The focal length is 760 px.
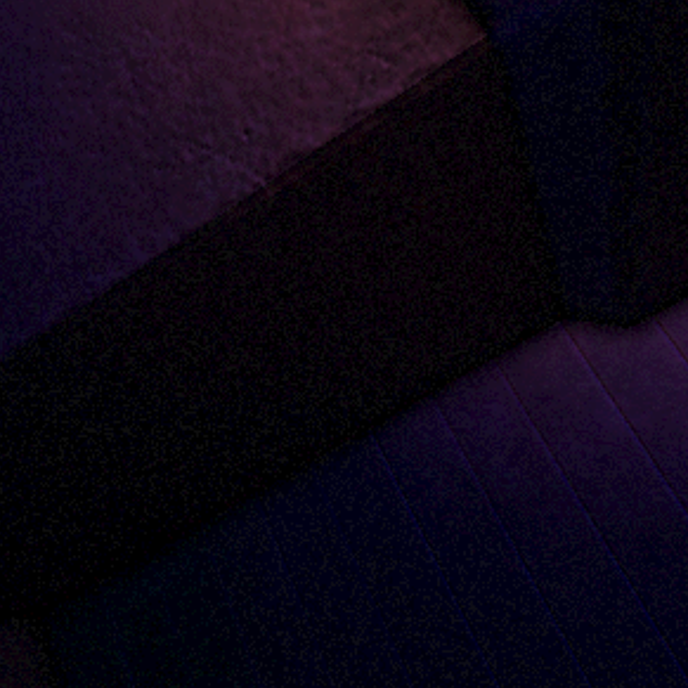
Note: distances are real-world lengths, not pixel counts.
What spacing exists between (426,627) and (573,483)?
134 cm

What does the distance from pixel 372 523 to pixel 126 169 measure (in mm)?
3229

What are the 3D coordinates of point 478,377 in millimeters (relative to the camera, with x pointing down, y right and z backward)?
(232, 911, -5335)

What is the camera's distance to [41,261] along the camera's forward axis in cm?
296

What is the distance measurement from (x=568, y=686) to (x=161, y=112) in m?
3.99

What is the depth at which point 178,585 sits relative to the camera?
565cm

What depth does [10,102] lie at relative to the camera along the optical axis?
3280 mm

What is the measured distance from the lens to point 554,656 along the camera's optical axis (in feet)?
15.4

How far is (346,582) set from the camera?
17.2 feet

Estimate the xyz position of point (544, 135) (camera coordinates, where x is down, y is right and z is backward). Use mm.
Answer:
(-813, 772, -3032)

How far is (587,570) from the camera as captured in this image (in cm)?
477

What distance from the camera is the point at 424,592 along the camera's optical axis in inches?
199

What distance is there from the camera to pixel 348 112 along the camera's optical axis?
2.65 m

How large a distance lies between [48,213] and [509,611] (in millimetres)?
3651

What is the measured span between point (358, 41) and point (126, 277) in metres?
1.20

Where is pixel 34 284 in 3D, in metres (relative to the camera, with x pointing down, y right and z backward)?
(-0.23, -1.24, -2.93)

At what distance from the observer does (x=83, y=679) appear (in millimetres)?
5692
